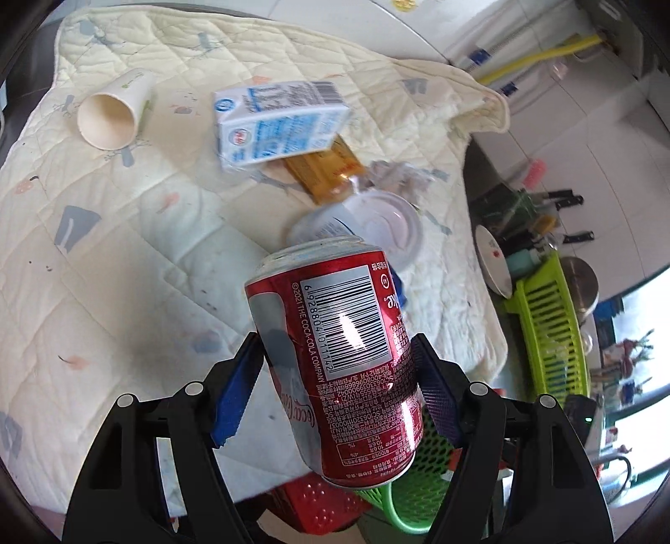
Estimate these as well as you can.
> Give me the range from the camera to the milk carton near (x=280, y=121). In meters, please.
0.171
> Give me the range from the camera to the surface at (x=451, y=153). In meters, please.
0.462
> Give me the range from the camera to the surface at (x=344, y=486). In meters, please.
0.081
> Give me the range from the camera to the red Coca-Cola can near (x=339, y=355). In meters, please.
0.086
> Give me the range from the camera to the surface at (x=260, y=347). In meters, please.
0.108
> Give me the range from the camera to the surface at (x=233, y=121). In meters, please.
0.149
